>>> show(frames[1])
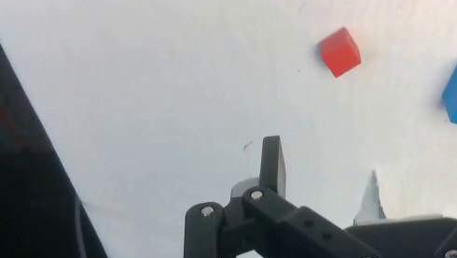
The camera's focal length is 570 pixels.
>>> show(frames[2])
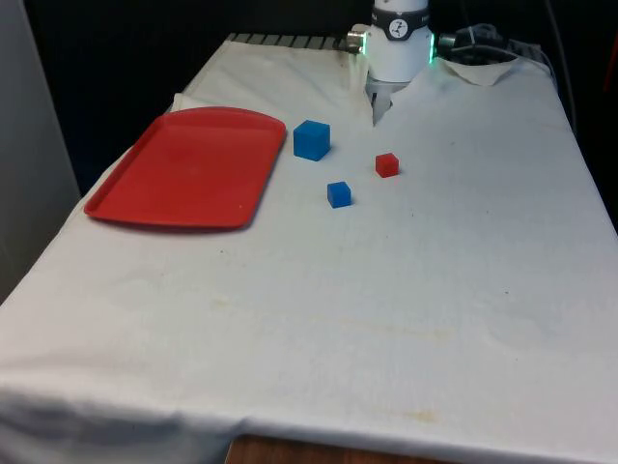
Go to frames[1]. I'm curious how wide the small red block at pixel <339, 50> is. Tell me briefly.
Probably around 3.6 centimetres.
